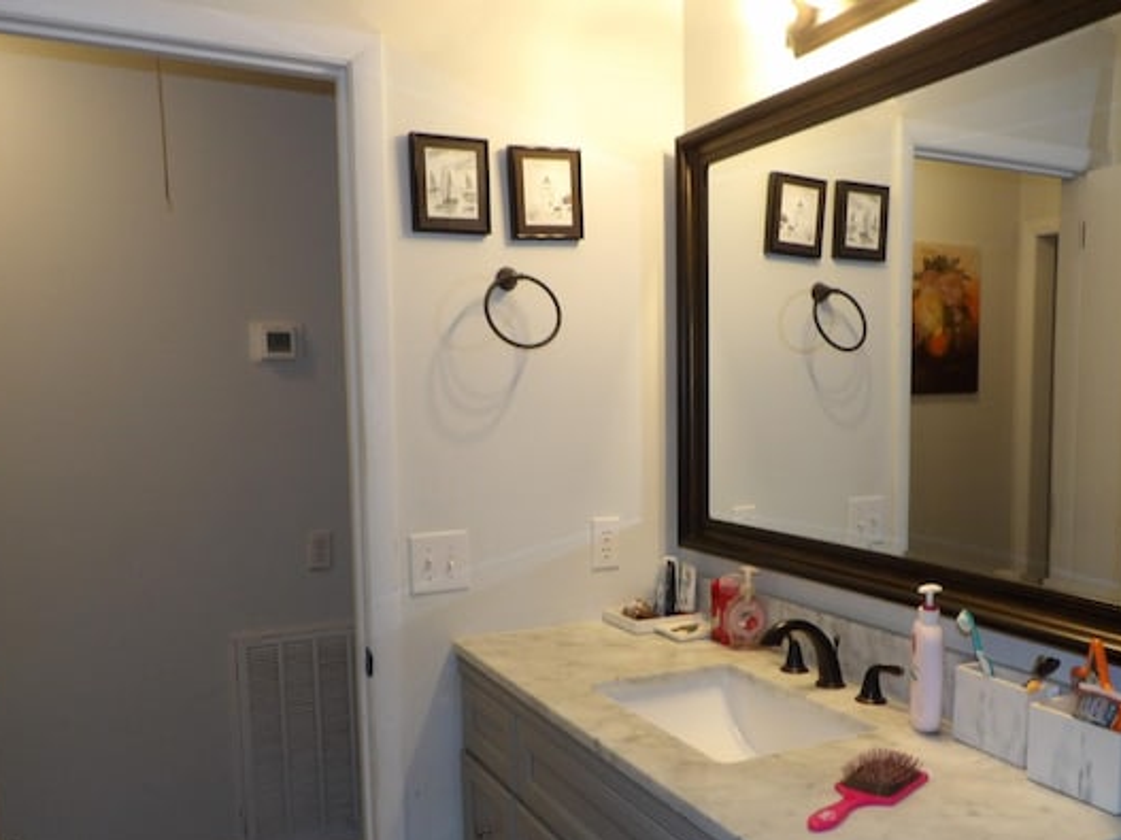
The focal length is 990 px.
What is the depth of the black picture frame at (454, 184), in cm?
200.4
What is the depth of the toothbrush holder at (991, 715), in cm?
142.8
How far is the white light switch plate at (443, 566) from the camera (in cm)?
209.0
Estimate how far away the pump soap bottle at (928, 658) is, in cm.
152.4
